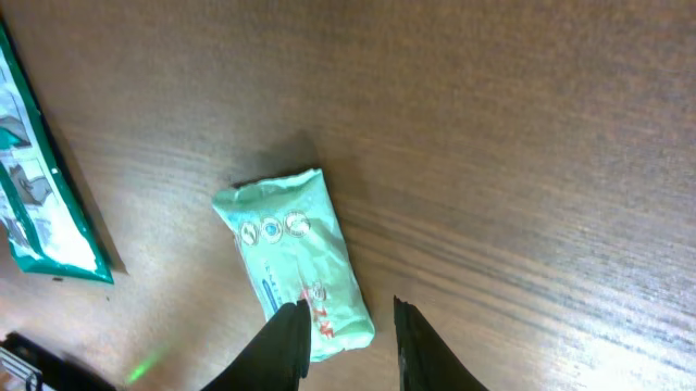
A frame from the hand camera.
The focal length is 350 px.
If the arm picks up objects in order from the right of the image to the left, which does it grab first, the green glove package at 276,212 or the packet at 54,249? the green glove package
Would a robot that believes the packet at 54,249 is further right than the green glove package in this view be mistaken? yes
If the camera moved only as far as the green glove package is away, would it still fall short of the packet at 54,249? yes
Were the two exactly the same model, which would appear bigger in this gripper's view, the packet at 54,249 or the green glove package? the green glove package
